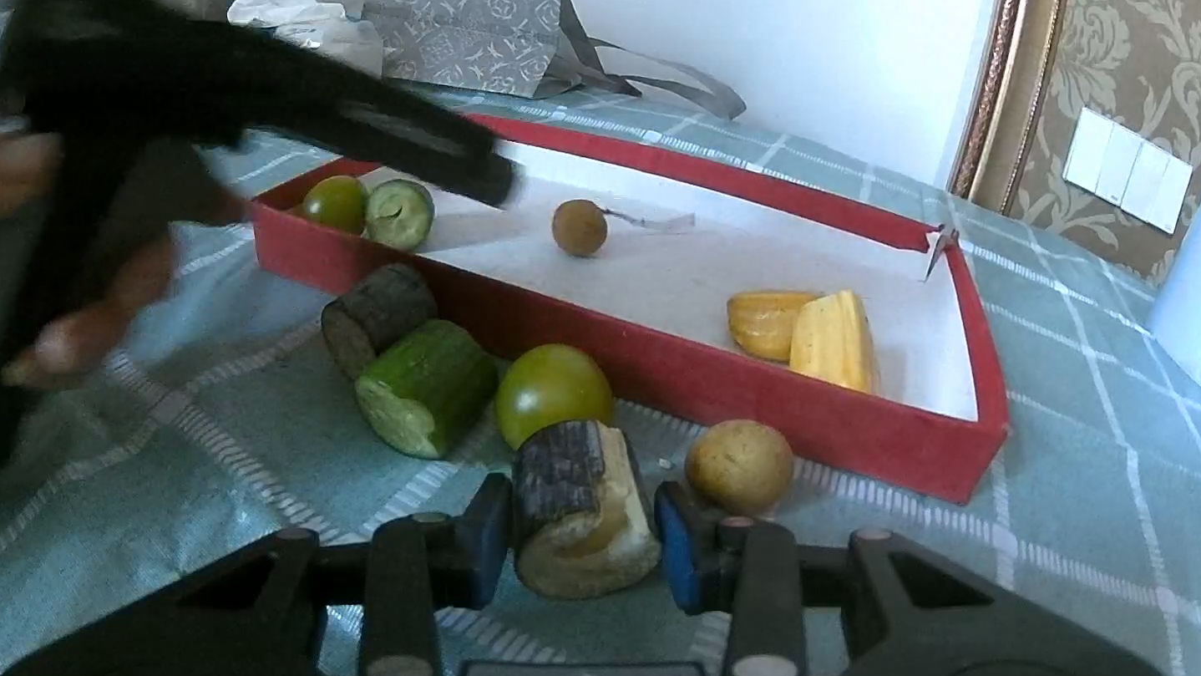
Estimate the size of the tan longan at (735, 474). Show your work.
Actual span ≈ 2.7 cm
Opposite edges: (717, 505), (765, 425)
Apparent span = √((765 − 717)² + (505 − 425)²) = 93 px
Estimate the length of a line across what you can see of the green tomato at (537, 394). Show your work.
Actual span ≈ 3.4 cm
Opposite edges: (493, 407), (605, 376)
Apparent span = √((605 − 493)² + (407 − 376)²) = 116 px
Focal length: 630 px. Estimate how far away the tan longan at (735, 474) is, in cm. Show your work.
Depth = focal length × actual span / apparent span = 630 × 2.7 / 93 = 18.3 cm
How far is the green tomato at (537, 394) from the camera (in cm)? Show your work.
Depth = focal length × actual span / apparent span = 630 × 3.4 / 116 = 18.5 cm
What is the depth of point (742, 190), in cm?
35.0
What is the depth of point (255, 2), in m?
0.473
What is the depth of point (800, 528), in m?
0.176
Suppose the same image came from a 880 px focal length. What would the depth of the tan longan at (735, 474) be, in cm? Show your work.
Depth = focal length × actual span / apparent span = 880 × 2.7 / 93 = 25.5 cm
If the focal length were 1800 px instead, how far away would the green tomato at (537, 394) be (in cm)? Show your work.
Depth = focal length × actual span / apparent span = 1800 × 3.4 / 116 = 52.8 cm
